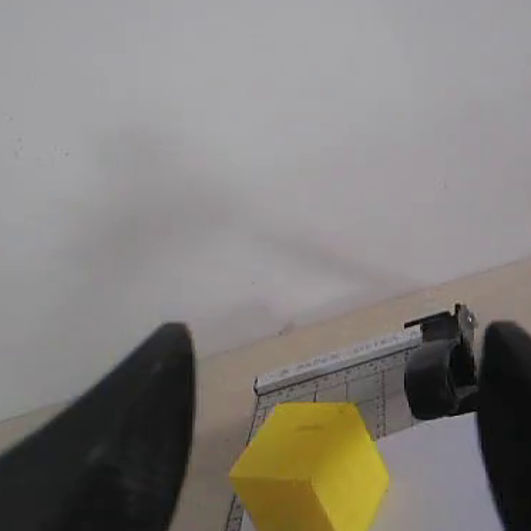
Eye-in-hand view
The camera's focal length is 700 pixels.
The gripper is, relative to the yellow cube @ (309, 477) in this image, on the right.
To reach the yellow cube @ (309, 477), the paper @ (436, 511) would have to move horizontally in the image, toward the left.
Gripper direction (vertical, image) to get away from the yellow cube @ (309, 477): up.
